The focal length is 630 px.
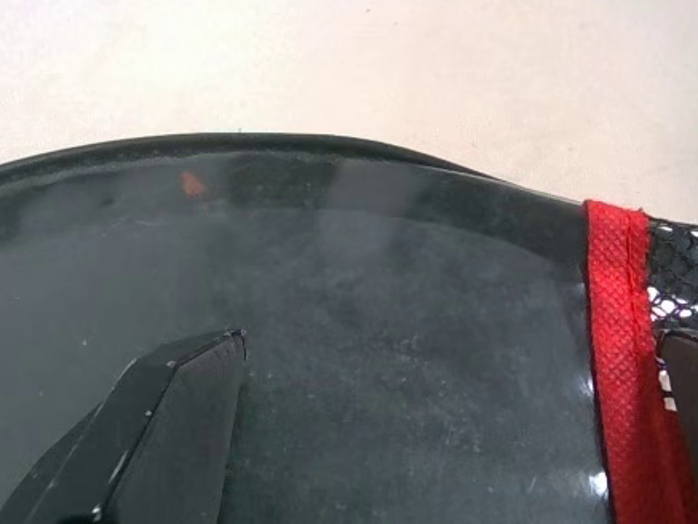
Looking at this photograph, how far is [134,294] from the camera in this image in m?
0.127

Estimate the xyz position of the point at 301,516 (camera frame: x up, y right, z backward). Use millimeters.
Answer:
(-39, -8, -94)

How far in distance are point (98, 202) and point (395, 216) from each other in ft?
0.222

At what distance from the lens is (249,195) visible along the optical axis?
142 mm

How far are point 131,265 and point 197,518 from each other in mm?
69

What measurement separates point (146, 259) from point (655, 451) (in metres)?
0.104

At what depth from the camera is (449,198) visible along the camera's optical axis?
12.9 cm

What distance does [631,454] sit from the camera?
0.093 m

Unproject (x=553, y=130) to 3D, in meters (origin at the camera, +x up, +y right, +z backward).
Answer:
(0.038, 0.058, -0.176)

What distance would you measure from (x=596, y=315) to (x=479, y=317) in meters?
0.021

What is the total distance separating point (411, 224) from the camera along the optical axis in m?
0.129

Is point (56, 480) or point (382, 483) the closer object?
point (56, 480)

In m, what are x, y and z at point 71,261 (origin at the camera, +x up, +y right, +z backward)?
(0.000, -0.058, -0.135)

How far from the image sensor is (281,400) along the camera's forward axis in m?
0.109

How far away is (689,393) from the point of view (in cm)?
8.9

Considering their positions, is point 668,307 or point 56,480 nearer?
point 56,480

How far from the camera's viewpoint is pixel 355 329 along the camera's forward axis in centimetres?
11.7

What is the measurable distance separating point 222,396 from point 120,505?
29 mm

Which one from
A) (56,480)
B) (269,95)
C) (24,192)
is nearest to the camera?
(56,480)

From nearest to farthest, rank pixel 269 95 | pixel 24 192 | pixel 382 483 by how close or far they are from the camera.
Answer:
pixel 382 483 < pixel 24 192 < pixel 269 95

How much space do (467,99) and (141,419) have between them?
0.150 m

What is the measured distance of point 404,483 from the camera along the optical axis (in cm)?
9.7
